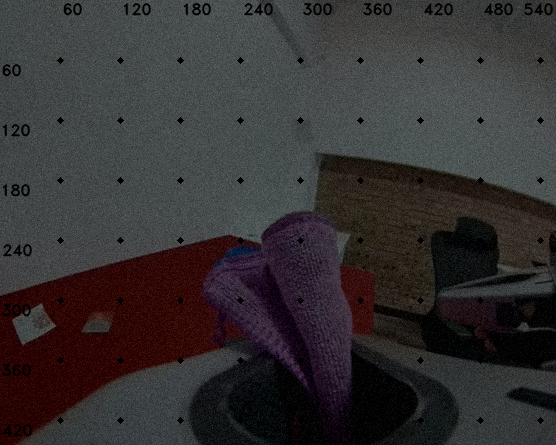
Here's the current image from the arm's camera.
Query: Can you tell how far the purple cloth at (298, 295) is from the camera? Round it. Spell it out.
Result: eight centimetres
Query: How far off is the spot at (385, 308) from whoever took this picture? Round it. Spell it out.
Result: one hundred seventy-nine centimetres
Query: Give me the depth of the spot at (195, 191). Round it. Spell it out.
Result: ninety-one centimetres
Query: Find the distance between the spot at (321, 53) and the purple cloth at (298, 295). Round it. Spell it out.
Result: two hundred fifty-three centimetres
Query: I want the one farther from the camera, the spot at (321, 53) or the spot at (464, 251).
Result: the spot at (321, 53)
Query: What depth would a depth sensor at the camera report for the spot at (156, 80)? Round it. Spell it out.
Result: sixty-one centimetres
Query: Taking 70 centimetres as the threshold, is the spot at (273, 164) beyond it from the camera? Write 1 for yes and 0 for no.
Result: 1
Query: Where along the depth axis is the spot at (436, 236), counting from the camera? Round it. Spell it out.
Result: ninety-nine centimetres
